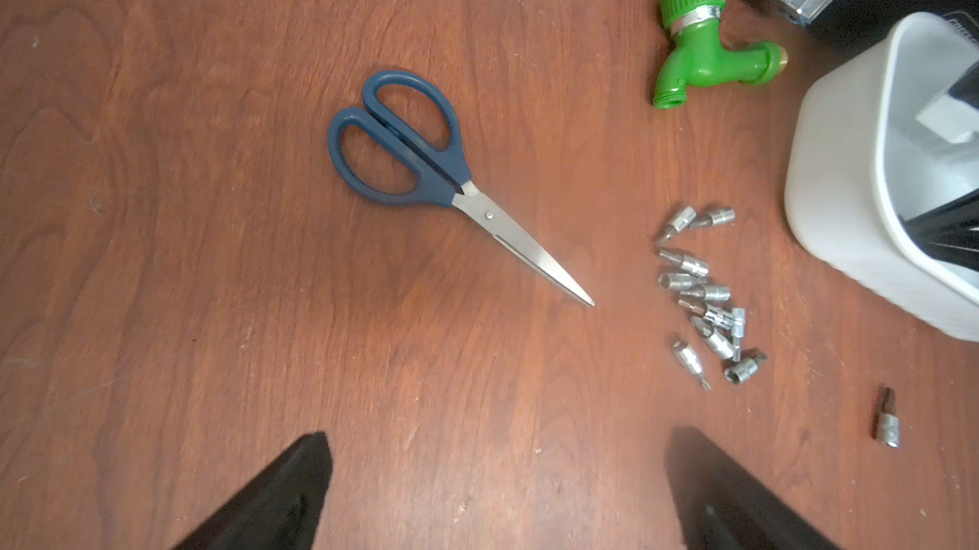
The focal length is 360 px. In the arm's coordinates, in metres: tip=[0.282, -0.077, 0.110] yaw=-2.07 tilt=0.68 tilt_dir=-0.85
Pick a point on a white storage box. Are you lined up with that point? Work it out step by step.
White storage box: at (873, 170)
Where the gripper would land if it went straight down: (451, 371)
Error right in the image: about 0.230 m
Error up in the image: about 0.103 m
Image right, in the arm's axes = (cos(yaw), sin(yaw)) = (cos(-2.07), sin(-2.07)) = (-0.479, -0.878)
Image up, in the arm's axes = (-sin(yaw), cos(yaw)) = (0.878, -0.479)
Move = error right * image right + error up * image up = 0.230 * (-0.479, -0.878) + 0.103 * (0.878, -0.479) = (-0.020, -0.251) m
Goal = tip + move = (0.282, -0.077) + (-0.020, -0.251) = (0.262, -0.328) m
Distance to move = sqrt((-0.020)^2 + (-0.251)^2) = 0.252 m
Lined up (within 0.02 m)? 0.252 >= 0.02, so no
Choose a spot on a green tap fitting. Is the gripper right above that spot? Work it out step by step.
Green tap fitting: at (701, 64)
Where the gripper would land if it went straight down: (451, 371)
Error right in the image: about 0.153 m
Error up in the image: about 0.173 m
Image right, in the arm's axes = (cos(yaw), sin(yaw)) = (cos(-2.07), sin(-2.07)) = (-0.479, -0.878)
Image up, in the arm's axes = (-sin(yaw), cos(yaw)) = (0.878, -0.479)
Move = error right * image right + error up * image up = 0.153 * (-0.479, -0.878) + 0.173 * (0.878, -0.479) = (0.079, -0.217) m
Goal = tip + move = (0.282, -0.077) + (0.079, -0.217) = (0.361, -0.294) m
Distance to move = sqrt(0.079^2 + (-0.217)^2) = 0.231 m
Lined up (within 0.02 m)? 0.231 >= 0.02, so no
